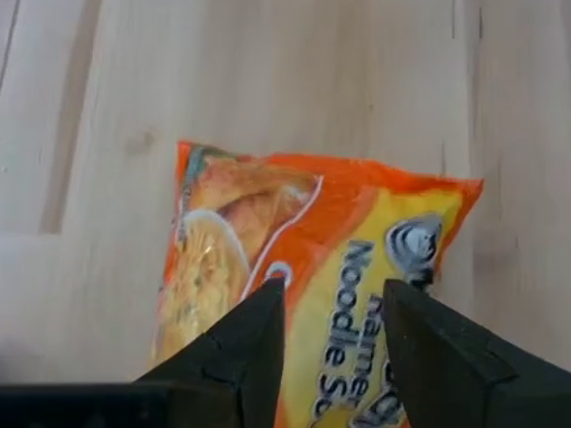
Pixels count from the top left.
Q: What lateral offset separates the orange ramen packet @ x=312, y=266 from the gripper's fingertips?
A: 5 millimetres to the left
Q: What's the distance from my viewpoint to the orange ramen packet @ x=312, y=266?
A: 135 millimetres
